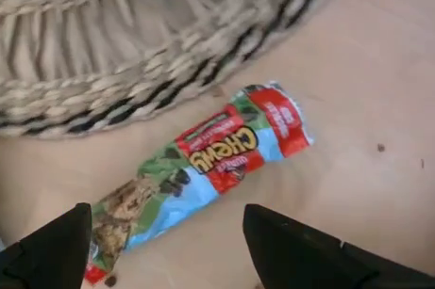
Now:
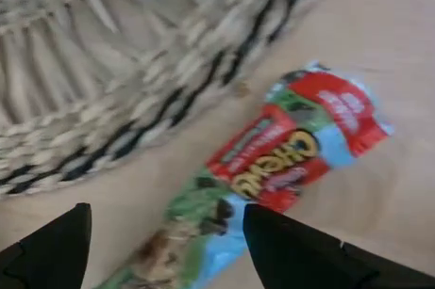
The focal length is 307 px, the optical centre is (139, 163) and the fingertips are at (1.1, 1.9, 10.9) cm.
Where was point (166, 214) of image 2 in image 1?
[138, 170]
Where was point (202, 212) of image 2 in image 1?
[164, 175]
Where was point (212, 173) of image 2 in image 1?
[177, 147]
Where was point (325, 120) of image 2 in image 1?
[264, 123]
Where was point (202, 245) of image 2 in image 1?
[161, 201]
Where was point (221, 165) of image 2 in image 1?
[185, 142]
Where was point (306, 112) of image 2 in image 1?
[252, 115]
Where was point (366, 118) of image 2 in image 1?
[294, 128]
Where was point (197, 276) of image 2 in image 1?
[152, 225]
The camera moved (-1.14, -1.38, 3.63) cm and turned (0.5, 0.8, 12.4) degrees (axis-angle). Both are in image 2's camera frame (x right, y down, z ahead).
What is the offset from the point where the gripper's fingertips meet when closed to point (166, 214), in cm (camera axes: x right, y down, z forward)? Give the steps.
In image 1: (138, 170)
Lens distortion: small
Corrected for the turn = (138, 170) rotated by (-0.5, -0.8, -12.4) degrees = (136, 173)
Shift in y = 173 - 214 = -41 px
Pixels from centre = 173 - 163 = 10 px
Depth = (focal length · move down - pixels from centre · move ahead) / shift = (307 · (-1.38) - 10 · 3.63) / (-41) = (-423.66 - 36.3) / (-41) = -459.96 / (-41) = 11.2 cm
Right of the camera = (x - centre x) · depth / focal length = (166 - 139) · 11.2 / 307 = 1.0 cm
Down from the camera = (y - centre y) · depth / focal length = (214 - 163) · 11.2 / 307 = 1.9 cm
Offset = (right, down, depth) - fingertips = (1.0, 1.9, 11.2) - (1.1, 1.9, 10.9) = (-0.1, 0.0, 0.3) cm
Would the fingertips close on that exact spot? yes
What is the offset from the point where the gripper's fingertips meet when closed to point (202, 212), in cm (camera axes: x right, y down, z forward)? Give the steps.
In image 1: (164, 175)
Lens distortion: small
Corrected for the turn = (164, 175) rotated by (-0.5, -0.8, -12.4) degrees = (162, 172)
Shift in x = 162 - 202 = -40 px
Pixels from centre = 162 - 139 = 23 px
Depth = (focal length · move right - pixels from centre · move ahead) / shift = (307 · (-1.14) - 23 · 3.63) / (-40) = (-349.98 - 83.49) / (-40) = -433.47 / (-40) = 10.8 cm
Right of the camera = (x - centre x) · depth / focal length = (202 - 139) · 10.8 / 307 = 2.2 cm
Down from the camera = (y - centre y) · depth / focal length = (212 - 163) · 10.8 / 307 = 1.7 cm
Offset = (right, down, depth) - fingertips = (2.2, 1.7, 10.8) - (1.1, 1.9, 10.9) = (1.1, -0.2, -0.1) cm
Would the fingertips close on that exact spot? yes
